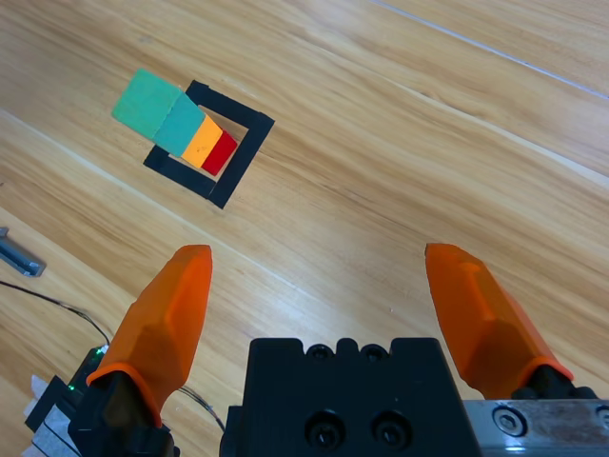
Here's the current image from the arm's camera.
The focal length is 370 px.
depth from camera for the spot at pixel column 284, row 76
Options: 37 cm | 20 cm | 6 cm | 11 cm
37 cm
Tell me the distance between the camera and the spot at pixel column 230, row 149.
Options: 37 cm | 60 cm
37 cm
Length of the straight line joining the spot at pixel column 230, row 149 and the spot at pixel column 248, row 215?
Options: 15 cm | 7 cm
7 cm
Which of these is closer to the viewer: the spot at pixel column 588, row 26 or the spot at pixel column 35, row 248?
Options: the spot at pixel column 35, row 248 | the spot at pixel column 588, row 26
the spot at pixel column 588, row 26
So how far away from us is the spot at pixel column 551, row 348 in this picture?
Options: 44 cm | 31 cm
31 cm
